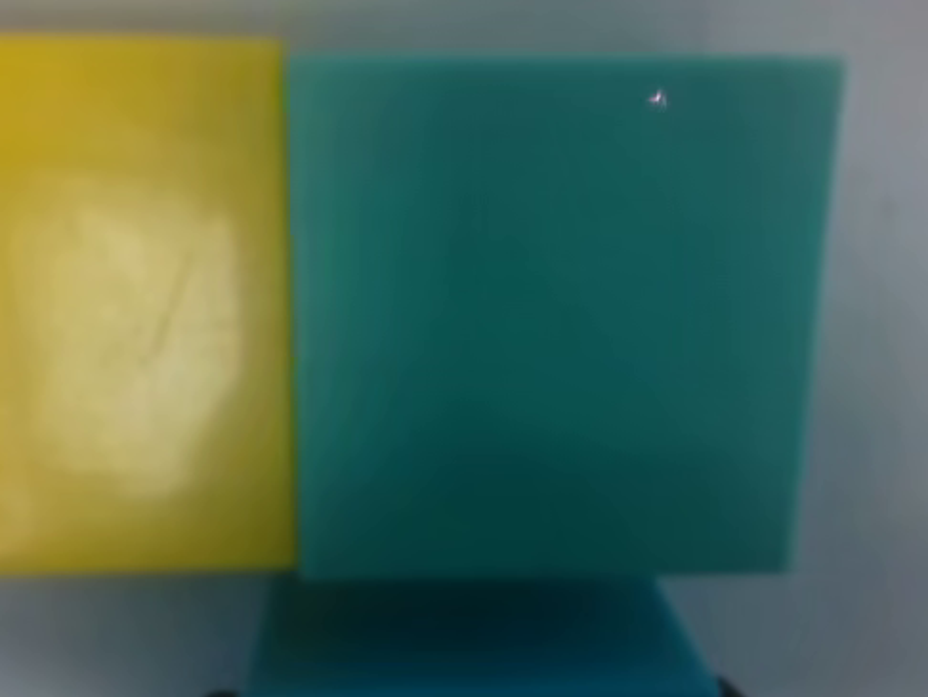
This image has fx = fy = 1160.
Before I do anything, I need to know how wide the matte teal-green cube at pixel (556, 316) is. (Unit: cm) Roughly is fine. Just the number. 4
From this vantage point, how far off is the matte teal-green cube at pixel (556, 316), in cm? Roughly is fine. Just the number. 8
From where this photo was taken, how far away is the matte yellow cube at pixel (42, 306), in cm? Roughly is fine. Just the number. 8
